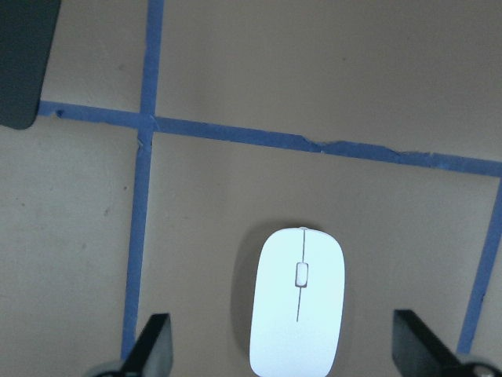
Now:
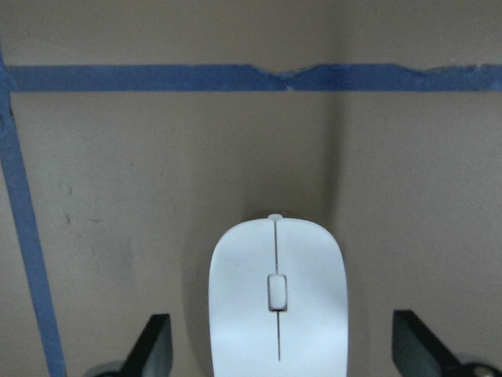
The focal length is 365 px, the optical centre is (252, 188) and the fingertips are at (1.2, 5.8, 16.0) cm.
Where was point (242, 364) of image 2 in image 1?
[273, 320]
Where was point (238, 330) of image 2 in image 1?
[274, 296]
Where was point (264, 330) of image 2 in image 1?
[289, 298]
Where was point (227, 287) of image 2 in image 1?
[270, 266]
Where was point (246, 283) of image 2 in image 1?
[282, 266]
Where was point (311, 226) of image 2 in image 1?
[326, 236]
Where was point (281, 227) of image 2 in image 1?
[308, 234]
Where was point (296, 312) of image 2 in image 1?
[312, 289]
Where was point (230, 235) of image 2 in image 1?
[275, 235]
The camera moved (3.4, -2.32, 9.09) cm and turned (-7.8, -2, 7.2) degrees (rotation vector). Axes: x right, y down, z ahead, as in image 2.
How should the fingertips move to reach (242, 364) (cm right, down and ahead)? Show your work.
Match in image 1: (273, 320)
Lens distortion: small
Corrected for the turn = (273, 320) rotated by (7.8, 2, -7.2) degrees = (298, 262)
Parallax in y = 262 - 364 = -102 px
Pixels from centre = 262 - 188 = 74 px
Depth = (focal length * move down - pixels from centre * move ahead) / parallax = (365 * (-2.32) - 74 * 9.09) / (-102) = (-846.8 - 672.66) / (-102) = -1519.46 / (-102) = 14.9 cm
Right of the camera = (x - centre x) * depth / focal length = (242 - 252) * 14.9 / 365 = -0.4 cm
Down from the camera = (y - centre y) * depth / focal length = (364 - 188) * 14.9 / 365 = 7.2 cm
Offset = (right, down, depth) - fingertips = (-0.4, 7.2, 14.9) - (1.2, 5.8, 16.0) = (-1.6, 1.4, -1.1) cm
Would closing now pinch that exact spot? maybe
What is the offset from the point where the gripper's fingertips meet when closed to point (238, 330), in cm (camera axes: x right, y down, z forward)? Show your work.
Match in image 1: (274, 296)
Lens distortion: small
Corrected for the turn = (274, 296) rotated by (7.8, 2, -7.2) degrees = (296, 240)
Parallax in y = 240 - 330 = -90 px
Pixels from centre = 240 - 188 = 52 px
Depth = (focal length * move down - pixels from centre * move ahead) / parallax = (365 * (-2.32) - 52 * 9.09) / (-90) = (-846.8 - 472.68) / (-90) = -1319.48 / (-90) = 14.7 cm
Right of the camera = (x - centre x) * depth / focal length = (238 - 252) * 14.7 / 365 = -0.6 cm
Down from the camera = (y - centre y) * depth / focal length = (330 - 188) * 14.7 / 365 = 5.7 cm
Offset = (right, down, depth) - fingertips = (-0.6, 5.7, 14.7) - (1.2, 5.8, 16.0) = (-1.8, -0.1, -1.3) cm
Would closing now pinch that exact spot? yes
